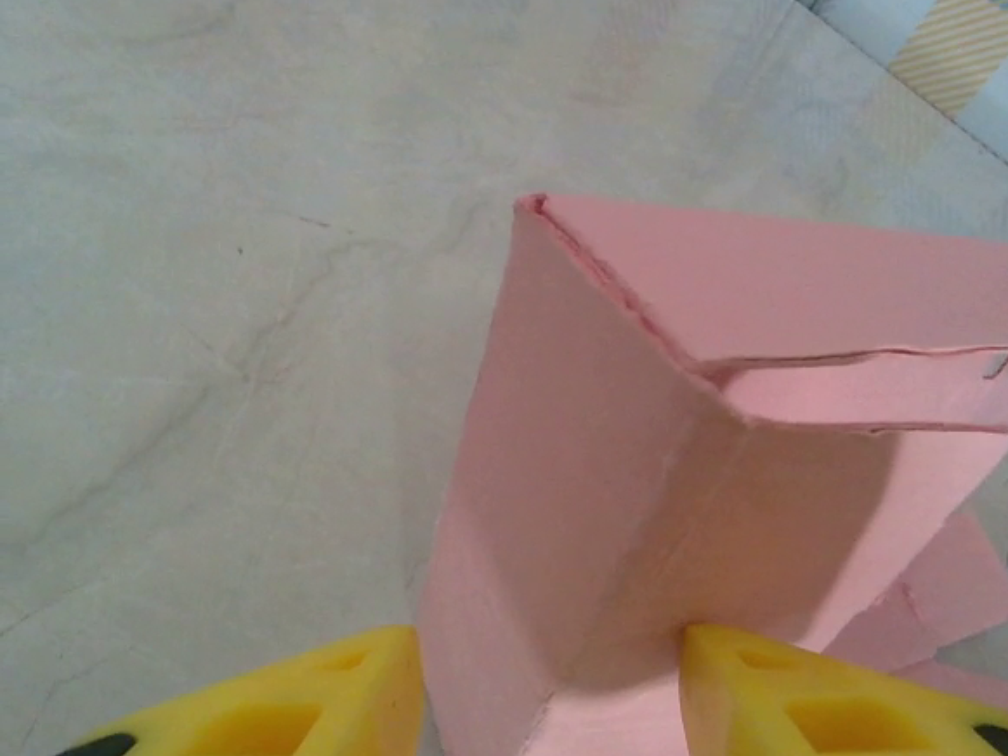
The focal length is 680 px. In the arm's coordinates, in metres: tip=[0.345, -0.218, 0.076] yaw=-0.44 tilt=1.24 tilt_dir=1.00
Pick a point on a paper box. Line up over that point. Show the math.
Paper box: pixel (608, 474)
Spot straight below the gripper: (551, 662)
Offset right in the picture: about -0.004 m
Offset up in the picture: about 0.009 m
Picture right, in the arm's axes = (cos(yaw), sin(yaw)) = (cos(-0.44), sin(-0.44)) = (0.905, -0.426)
Picture up, in the arm's axes = (-sin(yaw), cos(yaw)) = (0.426, 0.905)
Move = offset right * picture right + offset up * picture up = -0.004 * (0.905, -0.426) + 0.009 * (0.426, 0.905) = (0.000, 0.010) m
Target = tip + move = (0.345, -0.218) + (0.000, 0.010) = (0.345, -0.208) m
Distance to move = sqrt(0.000^2 + 0.010^2) = 0.010 m
Already lined up (within 0.02 m)? 0.010 < 0.02, so yes
